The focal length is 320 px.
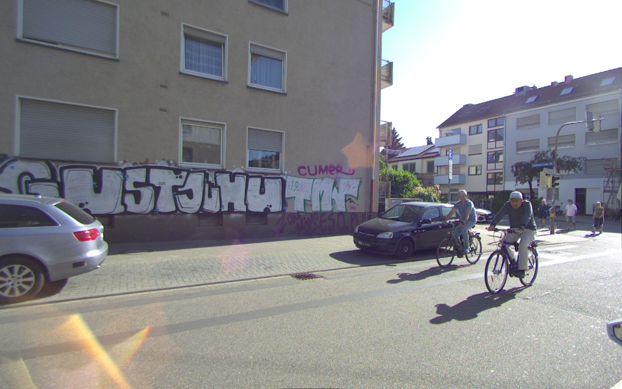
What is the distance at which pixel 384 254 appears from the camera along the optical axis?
341 inches

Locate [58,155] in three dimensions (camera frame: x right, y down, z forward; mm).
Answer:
(-6584, -1035, 8239)

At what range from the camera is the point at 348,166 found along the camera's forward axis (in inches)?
505

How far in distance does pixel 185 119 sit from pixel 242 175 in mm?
2398

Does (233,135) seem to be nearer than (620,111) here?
Yes

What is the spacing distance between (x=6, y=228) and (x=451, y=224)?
27.1 ft

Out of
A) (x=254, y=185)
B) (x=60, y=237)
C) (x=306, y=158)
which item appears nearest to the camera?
(x=60, y=237)

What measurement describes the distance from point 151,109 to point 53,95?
2221 mm

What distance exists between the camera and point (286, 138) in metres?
11.4

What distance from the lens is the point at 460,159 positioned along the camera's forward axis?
149 feet

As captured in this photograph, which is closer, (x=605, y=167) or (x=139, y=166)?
(x=139, y=166)

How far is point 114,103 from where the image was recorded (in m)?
8.81

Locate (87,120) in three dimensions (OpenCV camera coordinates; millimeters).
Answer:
(-6056, -1962, 8559)

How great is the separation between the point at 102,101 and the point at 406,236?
893 cm

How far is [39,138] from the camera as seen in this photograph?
8025 millimetres

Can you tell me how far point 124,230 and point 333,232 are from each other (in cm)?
713

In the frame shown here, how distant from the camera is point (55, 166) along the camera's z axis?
8118mm

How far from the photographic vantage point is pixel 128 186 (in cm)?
898

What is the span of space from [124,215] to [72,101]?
311 cm

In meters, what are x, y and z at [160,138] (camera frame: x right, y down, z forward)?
(-4.49, -1.64, 9.36)

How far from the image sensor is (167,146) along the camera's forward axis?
373 inches

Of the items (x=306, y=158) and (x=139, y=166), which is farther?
(x=306, y=158)

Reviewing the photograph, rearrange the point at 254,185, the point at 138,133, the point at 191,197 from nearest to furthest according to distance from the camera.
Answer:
1. the point at 138,133
2. the point at 191,197
3. the point at 254,185
